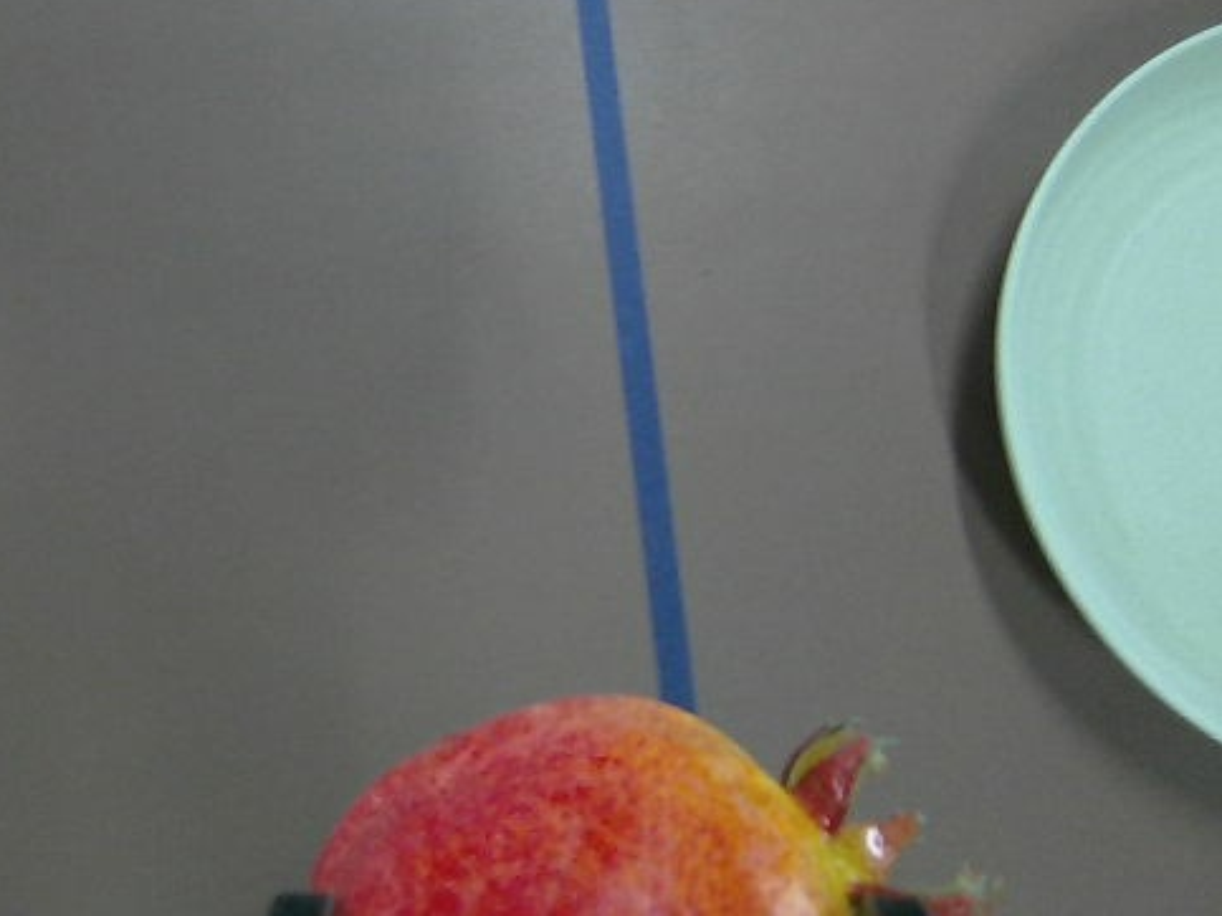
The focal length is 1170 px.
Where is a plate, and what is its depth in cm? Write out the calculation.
Location: (1149, 315)
Edge pixels: (1151, 64), (1151, 687)
Apparent span = 687 - 64 = 623 px
True span ~ 18.3 cm
Depth = focal length * true span / apparent span = 1170 * 18.3 / 623 = 34.4 cm
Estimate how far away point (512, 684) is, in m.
0.344
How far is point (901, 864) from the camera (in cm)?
33.6
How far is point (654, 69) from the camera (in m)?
0.379
